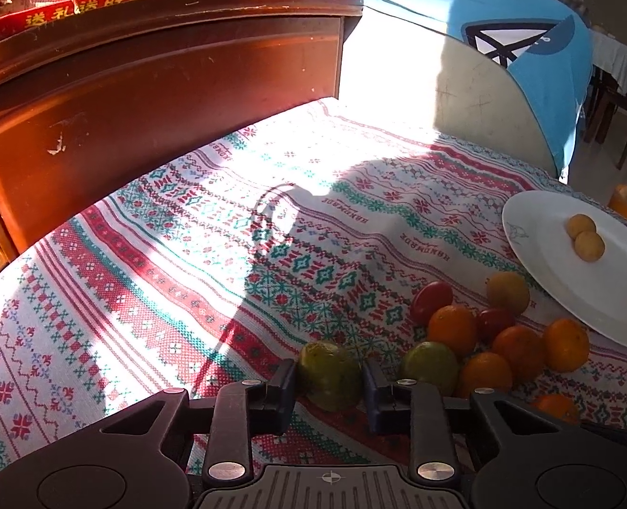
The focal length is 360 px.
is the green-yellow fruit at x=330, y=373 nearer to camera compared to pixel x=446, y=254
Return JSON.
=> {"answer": true}
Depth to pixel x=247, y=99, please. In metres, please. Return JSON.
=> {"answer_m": 0.354}
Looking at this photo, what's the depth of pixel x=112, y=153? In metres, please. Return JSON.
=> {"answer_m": 0.259}
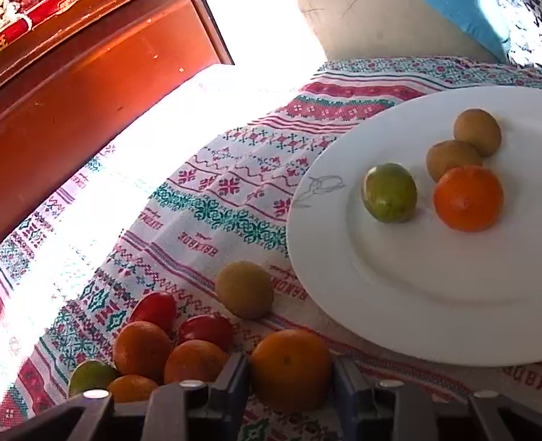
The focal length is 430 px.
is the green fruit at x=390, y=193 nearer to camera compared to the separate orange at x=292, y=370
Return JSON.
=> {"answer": false}
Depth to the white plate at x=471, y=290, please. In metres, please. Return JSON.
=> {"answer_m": 0.167}
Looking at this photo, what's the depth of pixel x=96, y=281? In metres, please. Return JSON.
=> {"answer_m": 0.284}
